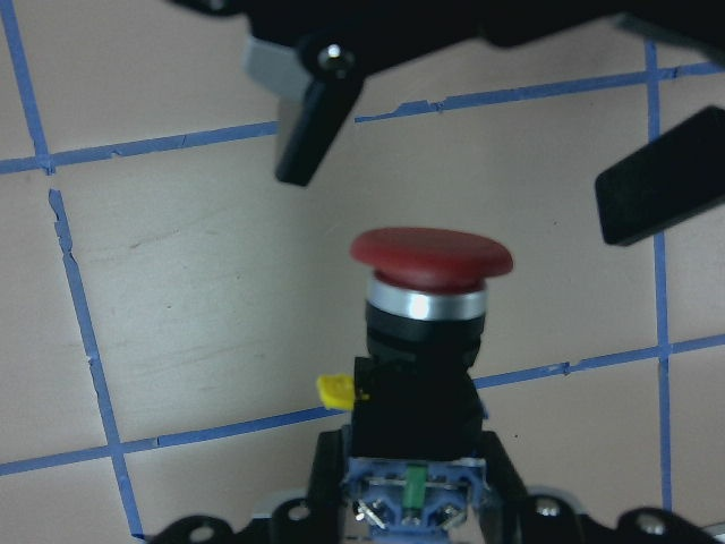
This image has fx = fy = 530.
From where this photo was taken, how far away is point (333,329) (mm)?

About 439 mm.

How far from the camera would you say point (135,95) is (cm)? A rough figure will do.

About 40 cm.

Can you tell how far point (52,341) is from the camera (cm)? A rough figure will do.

About 42 cm.

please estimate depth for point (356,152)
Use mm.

About 417 mm.

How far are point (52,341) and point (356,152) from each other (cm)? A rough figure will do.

About 29 cm.

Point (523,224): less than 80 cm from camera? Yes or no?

Yes.

